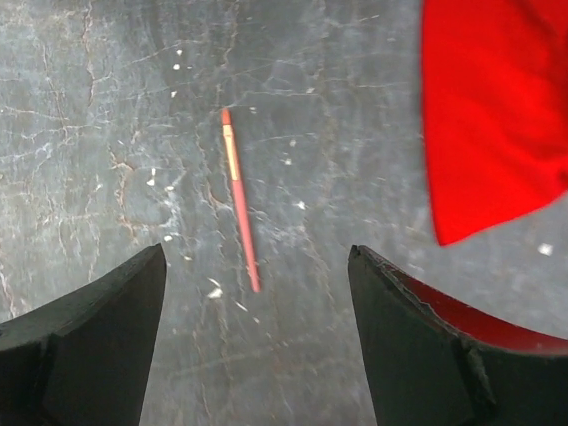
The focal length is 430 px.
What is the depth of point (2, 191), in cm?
21.3
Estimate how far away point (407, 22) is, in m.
0.242
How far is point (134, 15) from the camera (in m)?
0.211
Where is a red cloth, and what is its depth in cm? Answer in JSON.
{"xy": [553, 63], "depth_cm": 25.5}
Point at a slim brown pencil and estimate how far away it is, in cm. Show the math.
Location: (240, 206)
Endpoints: (224, 108), (255, 292)
Size in pixels = sqrt((255 - 224)^2 + (292 - 108)^2) = 187 px
Actual size ≈ 10.5 cm
Distance from the camera = focal length * actual size / size in pixels = 430 * 10.5 / 187 = 24.1 cm
